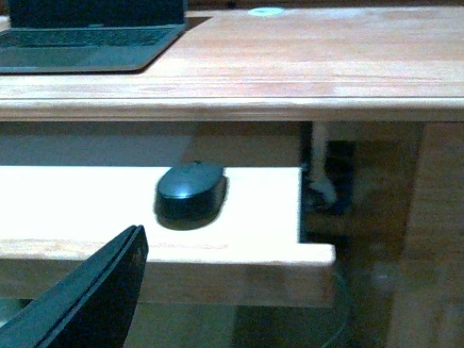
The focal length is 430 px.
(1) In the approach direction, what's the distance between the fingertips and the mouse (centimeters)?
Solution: Approx. 22 cm
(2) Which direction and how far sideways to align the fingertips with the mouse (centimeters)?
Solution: Left by 8 cm
